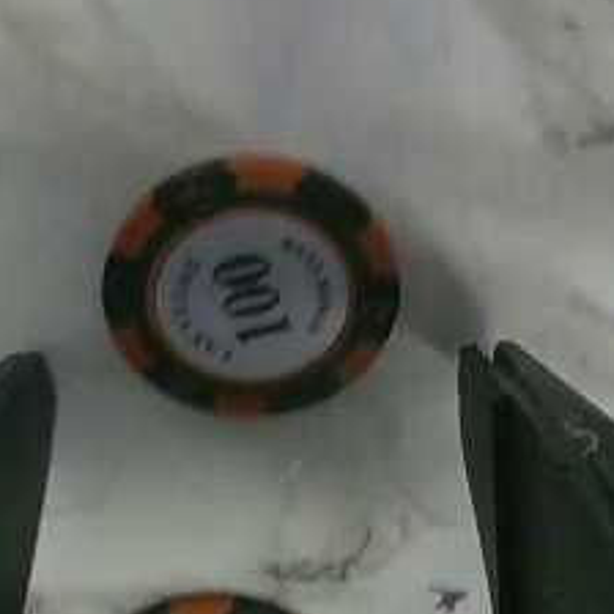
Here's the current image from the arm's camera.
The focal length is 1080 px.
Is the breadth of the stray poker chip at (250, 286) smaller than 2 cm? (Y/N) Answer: N
